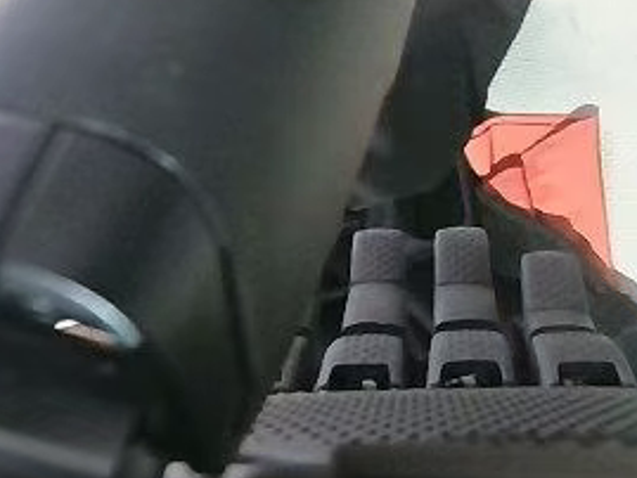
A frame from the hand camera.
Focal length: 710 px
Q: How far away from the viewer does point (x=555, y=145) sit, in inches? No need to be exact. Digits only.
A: 16
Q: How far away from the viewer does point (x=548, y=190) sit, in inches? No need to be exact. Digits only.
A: 15
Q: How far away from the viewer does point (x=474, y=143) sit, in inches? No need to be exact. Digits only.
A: 16
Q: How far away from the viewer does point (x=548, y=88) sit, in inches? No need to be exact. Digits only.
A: 16
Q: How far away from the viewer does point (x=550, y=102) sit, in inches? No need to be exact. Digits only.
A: 16
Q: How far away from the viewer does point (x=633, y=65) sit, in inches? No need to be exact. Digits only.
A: 16
